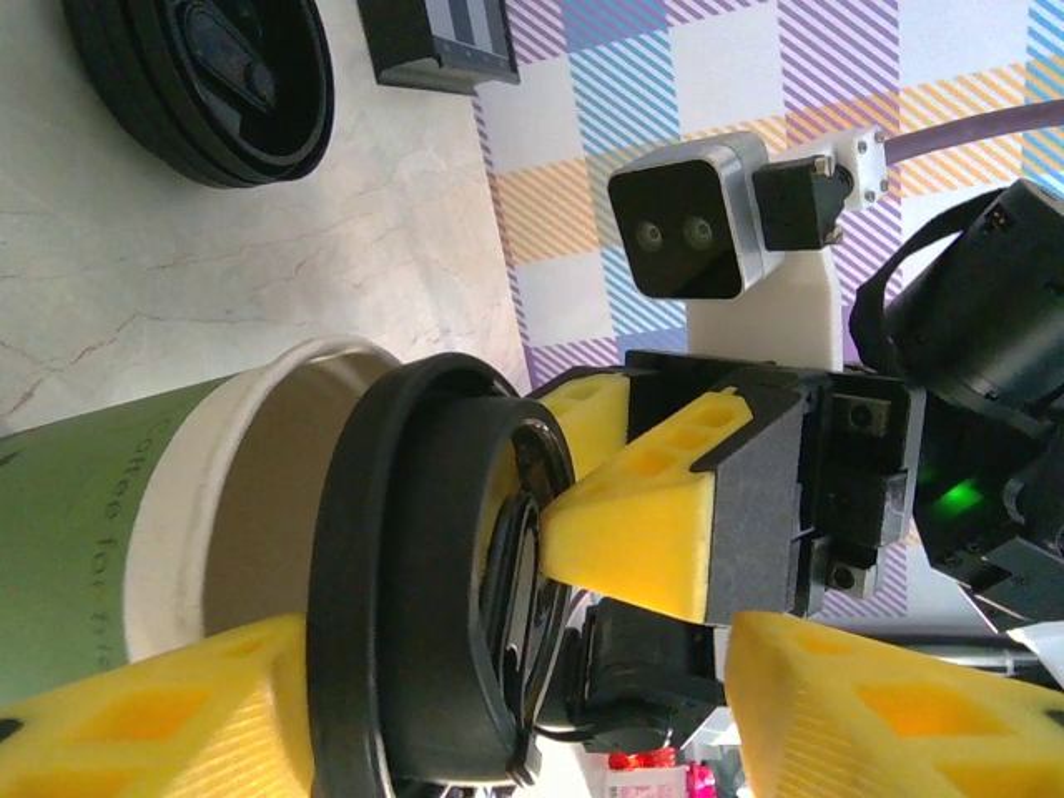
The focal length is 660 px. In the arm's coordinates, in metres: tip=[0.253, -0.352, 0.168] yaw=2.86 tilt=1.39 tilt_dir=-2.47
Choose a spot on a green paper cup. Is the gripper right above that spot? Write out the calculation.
Green paper cup: pixel (160, 514)
Going straight down, the gripper lands at: (69, 666)
Offset right in the image ≈ -0.014 m, ignoring height (the point only appears right of the landing spot because of the viewpoint)
Offset up in the image ≈ 0.022 m
Image right, in the arm's axes = (cos(yaw), sin(yaw)) = (cos(2.86), sin(2.86)) = (-0.961, 0.278)
Image up, in the arm's axes = (-sin(yaw), cos(yaw)) = (-0.278, -0.961)
Move = offset right · image right + offset up · image up = -0.014 · (-0.961, 0.278) + 0.022 · (-0.278, -0.961) = (0.007, -0.025) m
Goal = tip + move = (0.253, -0.352) + (0.007, -0.025) = (0.260, -0.377) m
Length of the move = √(0.007² + (-0.025)²) = 0.026 m
Lined up (within 0.02 m)? 0.026 ≥ 0.02, so no
